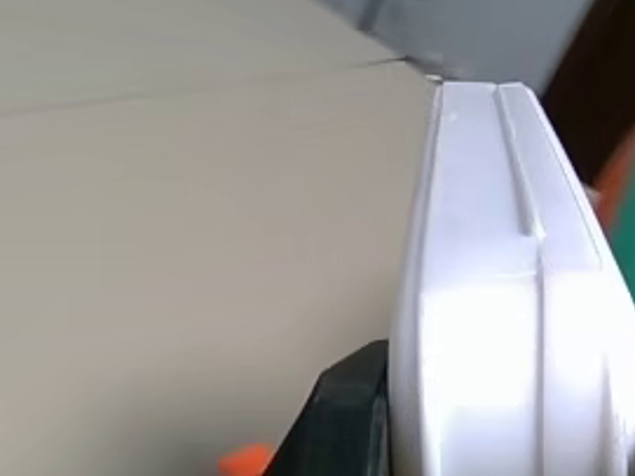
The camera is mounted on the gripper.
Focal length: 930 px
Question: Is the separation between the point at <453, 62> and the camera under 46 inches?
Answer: no

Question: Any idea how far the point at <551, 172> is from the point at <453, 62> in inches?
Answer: around 106.4 inches

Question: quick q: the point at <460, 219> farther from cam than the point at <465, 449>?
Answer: yes

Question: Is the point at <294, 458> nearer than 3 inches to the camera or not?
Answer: no

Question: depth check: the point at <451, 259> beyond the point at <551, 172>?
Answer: no

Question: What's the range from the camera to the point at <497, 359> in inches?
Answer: around 3.9 inches

